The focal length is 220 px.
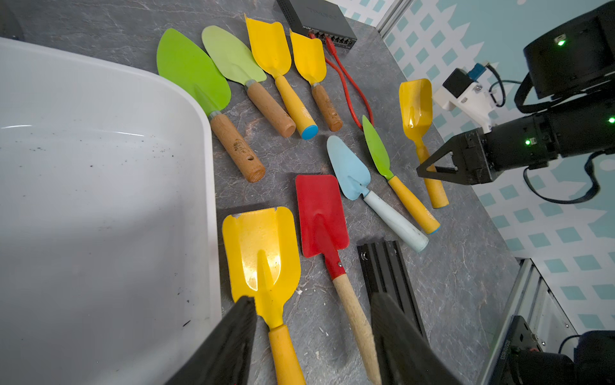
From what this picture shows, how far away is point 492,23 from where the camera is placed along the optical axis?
1.697 ft

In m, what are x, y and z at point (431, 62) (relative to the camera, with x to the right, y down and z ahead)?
(0.355, -0.339, 0.629)

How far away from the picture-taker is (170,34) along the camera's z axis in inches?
9.83

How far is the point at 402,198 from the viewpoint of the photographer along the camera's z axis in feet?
1.188

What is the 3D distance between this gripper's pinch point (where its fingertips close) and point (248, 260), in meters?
0.115

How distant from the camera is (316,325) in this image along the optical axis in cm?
21.7

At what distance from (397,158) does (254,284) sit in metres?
0.343

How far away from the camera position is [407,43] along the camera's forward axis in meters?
0.668

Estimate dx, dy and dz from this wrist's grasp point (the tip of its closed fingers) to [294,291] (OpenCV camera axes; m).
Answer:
(-0.017, 0.050, 0.124)

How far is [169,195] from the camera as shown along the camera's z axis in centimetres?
19.2

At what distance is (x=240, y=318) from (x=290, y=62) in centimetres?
35.6

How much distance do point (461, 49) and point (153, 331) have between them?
0.795 meters

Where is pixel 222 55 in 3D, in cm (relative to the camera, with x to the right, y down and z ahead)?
(-11.9, -16.5, 28.9)

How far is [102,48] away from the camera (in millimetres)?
221

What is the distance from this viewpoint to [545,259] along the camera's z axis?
20.52 inches

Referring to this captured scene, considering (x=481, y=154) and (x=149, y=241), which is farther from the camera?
(x=481, y=154)

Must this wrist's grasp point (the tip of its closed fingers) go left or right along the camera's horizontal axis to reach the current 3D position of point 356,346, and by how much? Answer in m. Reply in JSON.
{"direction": "right", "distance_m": 0.049}

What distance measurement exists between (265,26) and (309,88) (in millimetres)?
108

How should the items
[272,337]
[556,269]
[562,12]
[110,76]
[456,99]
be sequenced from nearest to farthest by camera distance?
[110,76] < [272,337] < [456,99] < [562,12] < [556,269]

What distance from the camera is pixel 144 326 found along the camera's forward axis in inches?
6.07

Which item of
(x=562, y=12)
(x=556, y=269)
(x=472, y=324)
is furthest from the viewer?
(x=556, y=269)

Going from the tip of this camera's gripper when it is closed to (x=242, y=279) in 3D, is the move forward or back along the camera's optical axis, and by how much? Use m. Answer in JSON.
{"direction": "forward", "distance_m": 0.092}

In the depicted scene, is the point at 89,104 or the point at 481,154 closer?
the point at 89,104

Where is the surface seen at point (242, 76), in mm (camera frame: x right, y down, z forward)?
(-92, -139, 291)

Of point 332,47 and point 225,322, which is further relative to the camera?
point 332,47

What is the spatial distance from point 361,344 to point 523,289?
48.6cm

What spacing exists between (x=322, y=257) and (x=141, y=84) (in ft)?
0.736
